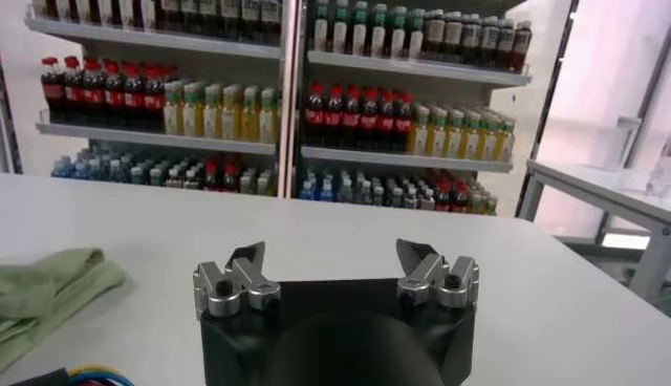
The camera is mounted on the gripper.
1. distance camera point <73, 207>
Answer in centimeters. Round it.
approx. 47 centimeters
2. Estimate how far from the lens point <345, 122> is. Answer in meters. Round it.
approx. 1.37 meters
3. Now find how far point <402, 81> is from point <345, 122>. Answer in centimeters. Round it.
approx. 45 centimeters
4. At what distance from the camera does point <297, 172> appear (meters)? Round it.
approx. 1.34 meters
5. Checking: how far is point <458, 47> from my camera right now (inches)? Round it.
approx. 53 inches
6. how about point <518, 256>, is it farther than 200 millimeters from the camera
yes
